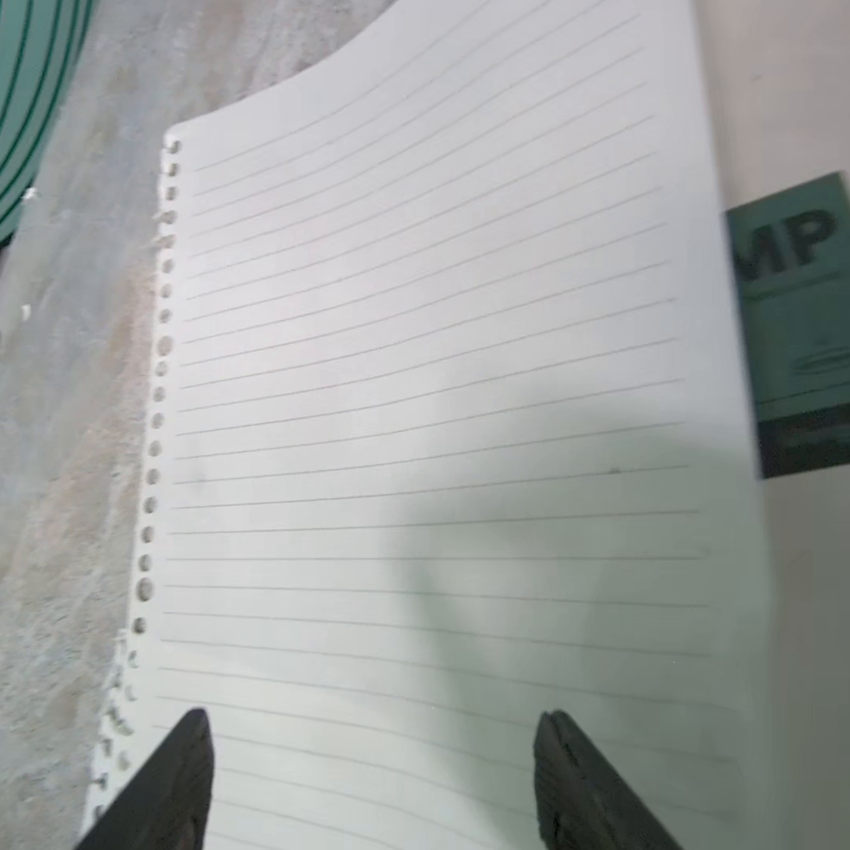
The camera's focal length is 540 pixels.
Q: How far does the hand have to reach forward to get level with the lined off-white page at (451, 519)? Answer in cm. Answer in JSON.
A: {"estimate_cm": 5.6}
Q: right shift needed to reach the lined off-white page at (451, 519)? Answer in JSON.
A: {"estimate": true}
